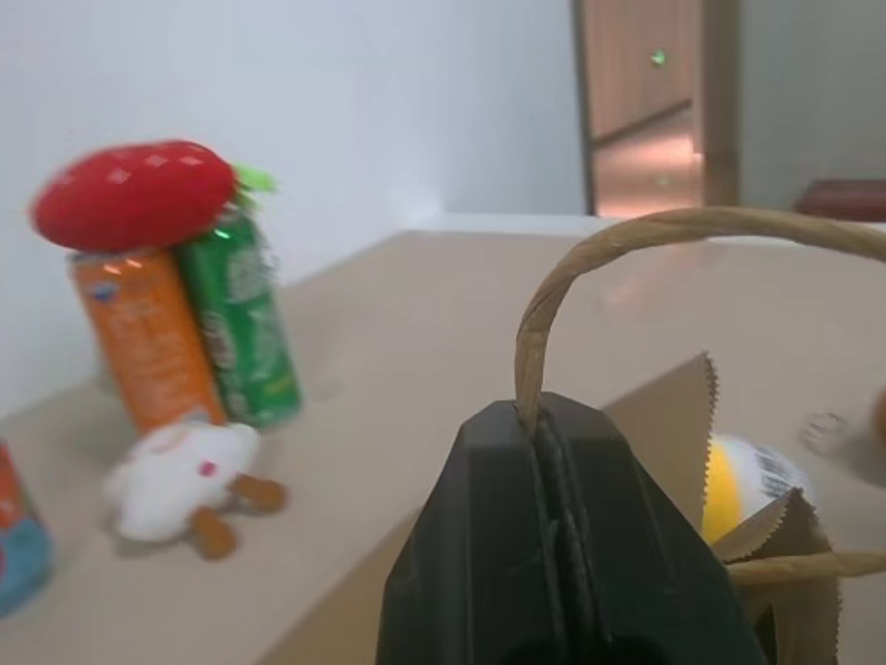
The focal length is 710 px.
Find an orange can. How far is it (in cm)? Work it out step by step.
Position in the image: (133, 294)
Edge pixels: (104, 353), (194, 323)
Span in pixels = √((194 - 104)² + (353 - 323)²) = 95 px
Actual span ≈ 5.4 cm
Distance from the camera = focal length · actual span / span in pixels = 710 · 5.4 / 95 = 40.4 cm
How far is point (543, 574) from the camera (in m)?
0.06
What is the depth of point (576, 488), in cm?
6.9
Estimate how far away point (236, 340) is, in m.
0.46
